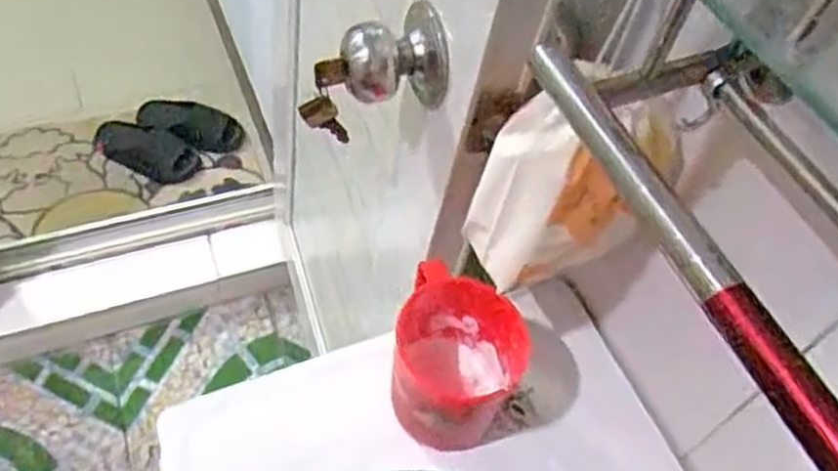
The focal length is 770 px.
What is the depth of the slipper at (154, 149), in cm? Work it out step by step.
Opposite edges: (99, 126), (195, 174)
Physical size across the view ≈ 25.3 cm
Size in pixels = √((195 − 99)² + (174 − 126)²) = 107 px
Depth = focal length × physical size / size in pixels = 770 × 25.3 / 107 = 182.1 cm
